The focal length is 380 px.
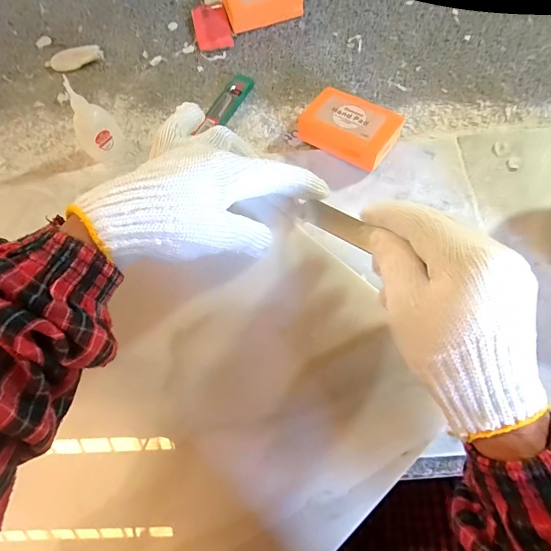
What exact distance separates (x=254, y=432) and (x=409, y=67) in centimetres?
44.0

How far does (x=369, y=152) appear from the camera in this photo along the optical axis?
0.382 m

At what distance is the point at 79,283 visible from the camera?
19.0 cm

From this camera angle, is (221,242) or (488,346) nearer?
(488,346)

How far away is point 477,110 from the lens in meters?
0.437

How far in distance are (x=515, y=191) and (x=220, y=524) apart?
1.371ft

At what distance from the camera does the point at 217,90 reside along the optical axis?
1.466 feet

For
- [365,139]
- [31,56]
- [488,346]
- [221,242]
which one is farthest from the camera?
[31,56]

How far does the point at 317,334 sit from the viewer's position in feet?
1.000

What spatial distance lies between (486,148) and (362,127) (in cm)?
14.0

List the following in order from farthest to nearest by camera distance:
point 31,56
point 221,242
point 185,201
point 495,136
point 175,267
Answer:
point 31,56, point 495,136, point 175,267, point 221,242, point 185,201

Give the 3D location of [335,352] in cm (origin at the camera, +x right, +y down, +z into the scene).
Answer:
(4.7, 6.0, 30.6)

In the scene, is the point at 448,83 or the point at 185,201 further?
the point at 448,83

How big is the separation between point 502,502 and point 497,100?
1.369 feet

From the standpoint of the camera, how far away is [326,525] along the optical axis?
32.5 centimetres

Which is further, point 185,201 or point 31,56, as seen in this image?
point 31,56

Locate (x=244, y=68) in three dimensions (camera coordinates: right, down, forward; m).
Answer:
(-0.039, -0.254, 0.458)

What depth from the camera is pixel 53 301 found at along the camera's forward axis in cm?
17.7

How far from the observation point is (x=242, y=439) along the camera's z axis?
312mm

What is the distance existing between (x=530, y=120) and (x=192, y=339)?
43.2 cm

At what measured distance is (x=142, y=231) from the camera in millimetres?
204

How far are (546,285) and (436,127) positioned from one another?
0.653ft

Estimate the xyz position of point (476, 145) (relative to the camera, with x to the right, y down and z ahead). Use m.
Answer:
(0.214, -0.139, 0.414)
